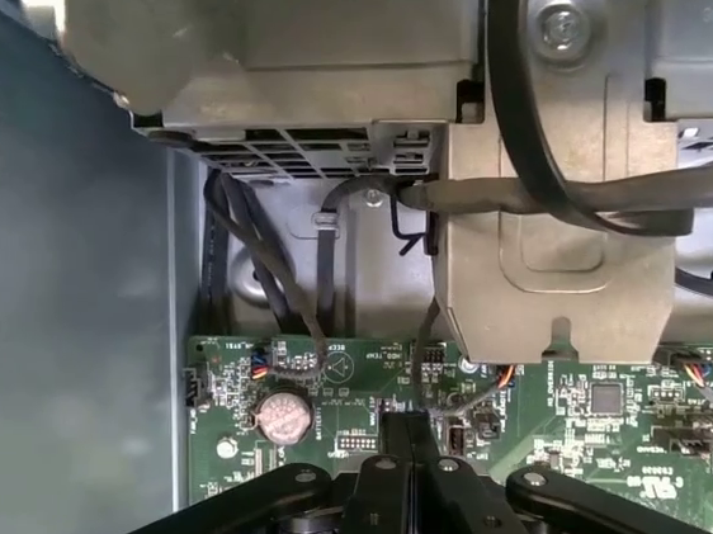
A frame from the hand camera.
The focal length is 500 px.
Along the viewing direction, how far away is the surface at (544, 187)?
Somewhere near 8 cm.
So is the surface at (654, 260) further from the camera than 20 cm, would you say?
no
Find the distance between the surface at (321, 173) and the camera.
Close to 18 cm.
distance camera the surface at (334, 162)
Roughly 16 cm.
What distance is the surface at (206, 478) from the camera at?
About 20 cm from the camera.
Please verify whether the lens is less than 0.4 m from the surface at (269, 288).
yes
